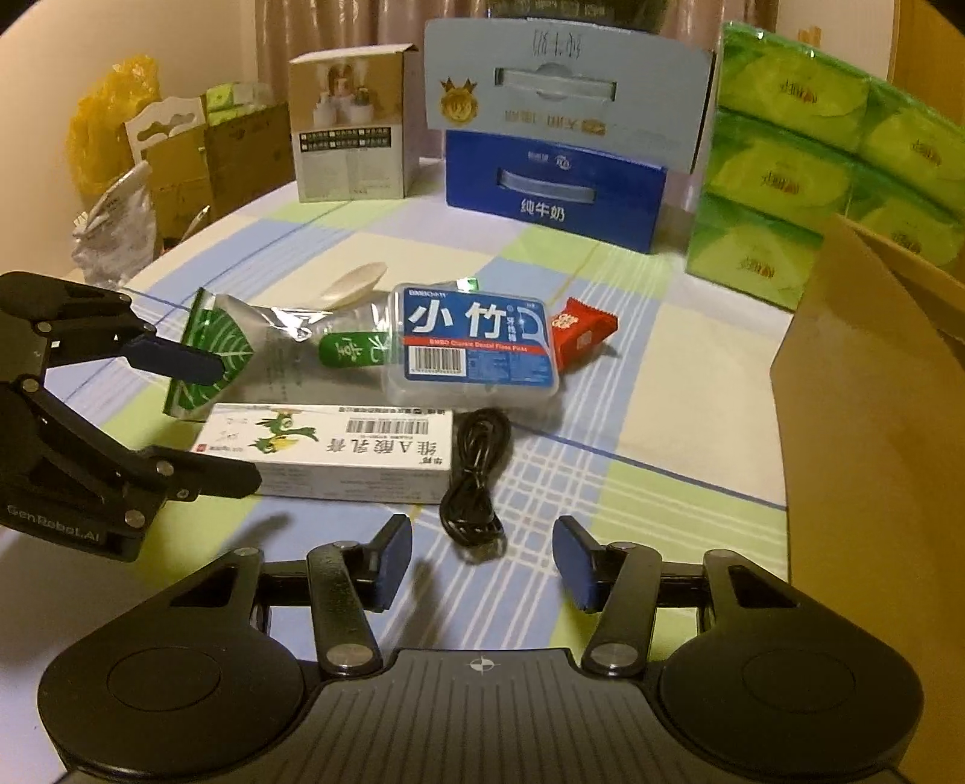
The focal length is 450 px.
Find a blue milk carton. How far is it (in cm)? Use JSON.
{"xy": [555, 194], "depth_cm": 39.6}
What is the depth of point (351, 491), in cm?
19.5
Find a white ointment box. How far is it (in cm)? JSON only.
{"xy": [336, 453], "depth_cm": 18.7}
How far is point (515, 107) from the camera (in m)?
0.351
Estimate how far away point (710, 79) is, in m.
0.259
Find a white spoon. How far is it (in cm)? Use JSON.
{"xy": [356, 280], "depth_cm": 30.3}
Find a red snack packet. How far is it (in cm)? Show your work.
Location: (583, 330)
Edges: (556, 315), (594, 351)
Apparent size = sqrt((594 - 556)^2 + (351 - 315)^2) = 52 px
Physical size ≈ 3.2 cm
Distance from the camera = focal length * physical size / apparent size = 450 * 3.2 / 52 = 27.7 cm
